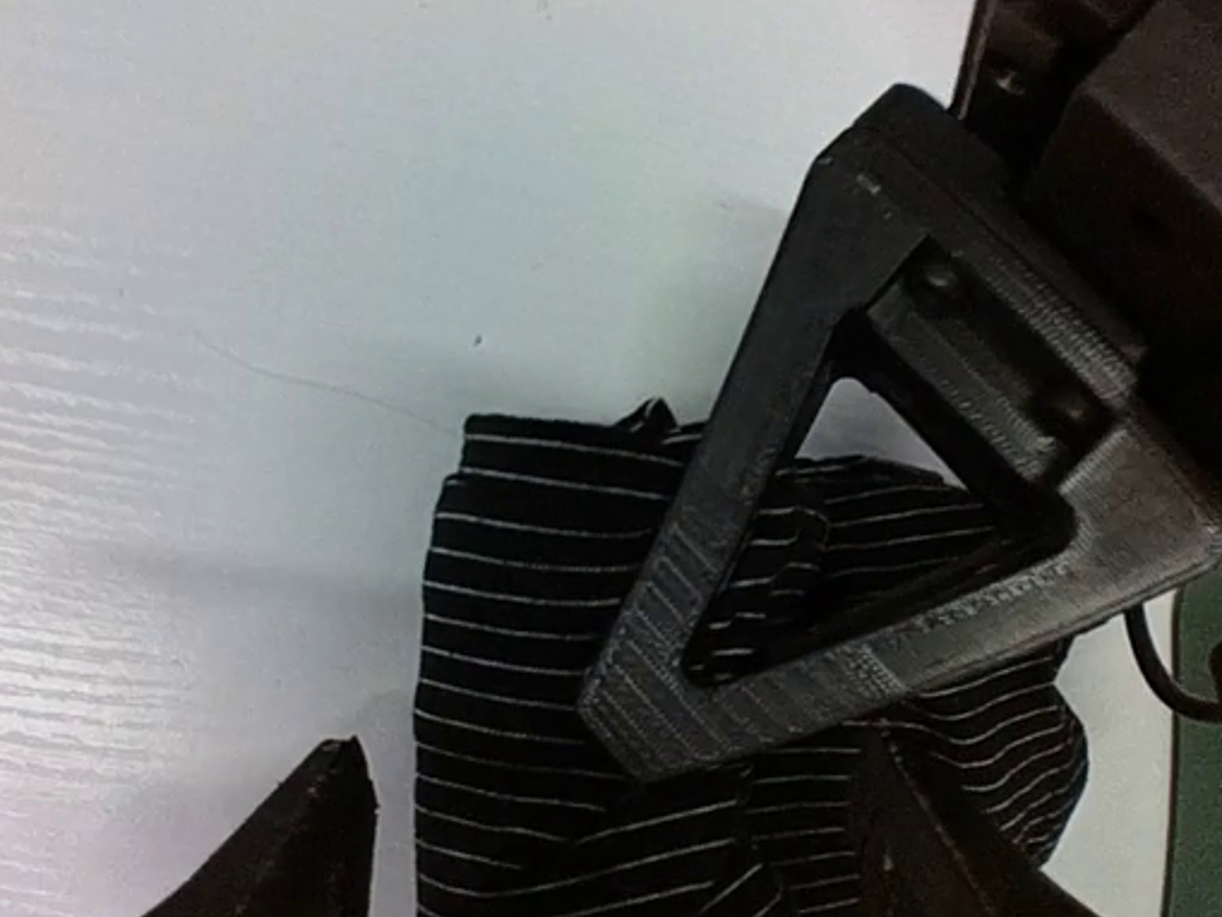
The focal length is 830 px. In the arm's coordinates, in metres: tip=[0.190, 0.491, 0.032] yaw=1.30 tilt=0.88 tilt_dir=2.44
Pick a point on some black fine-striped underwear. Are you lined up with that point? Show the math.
Black fine-striped underwear: at (536, 675)
Spot straight below the gripper: (539, 759)
Gap right in the image ≈ 0.002 m
Gap up in the image ≈ 0.013 m
Image right, in the arm's axes = (cos(yaw), sin(yaw)) = (cos(1.30), sin(1.30)) = (0.267, 0.964)
Image up, in the arm's axes = (-sin(yaw), cos(yaw)) = (-0.964, 0.267)
Move = gap right · image right + gap up · image up = 0.002 · (0.267, 0.964) + 0.013 · (-0.964, 0.267) = (-0.012, 0.005) m
New position = tip + move = (0.190, 0.491) + (-0.012, 0.005) = (0.178, 0.496) m
Length of the move = √((-0.012)² + 0.005²) = 0.013 m
Lined up (within 0.02 m)? 0.013 < 0.02, so yes
